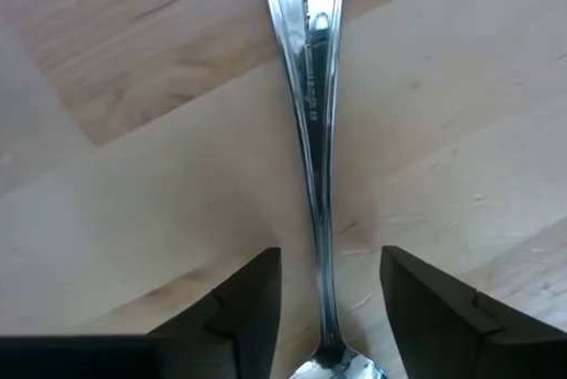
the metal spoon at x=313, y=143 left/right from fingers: 0.8 centimetres left
